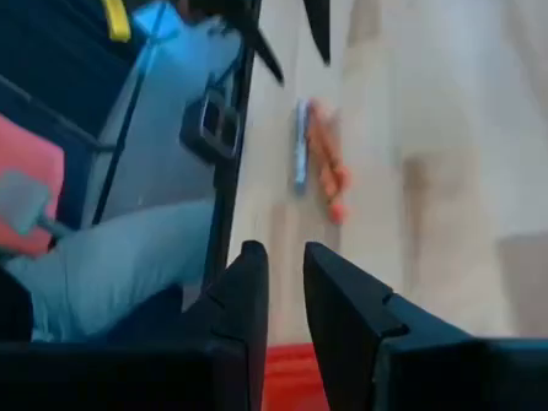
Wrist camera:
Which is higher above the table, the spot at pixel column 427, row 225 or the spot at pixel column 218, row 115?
Of the spot at pixel column 427, row 225 and the spot at pixel column 218, row 115, the spot at pixel column 218, row 115 is higher.
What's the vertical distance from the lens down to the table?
The lens's height over the table is 0.237 m.
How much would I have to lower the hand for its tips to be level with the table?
The tool tip's height over the table is 0.145 m.
